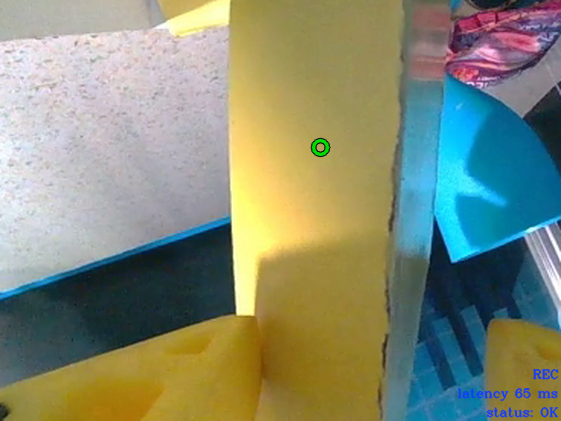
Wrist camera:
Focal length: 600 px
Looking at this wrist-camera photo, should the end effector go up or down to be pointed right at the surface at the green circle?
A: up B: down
A
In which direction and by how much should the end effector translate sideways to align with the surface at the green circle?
0.007 metres to the left
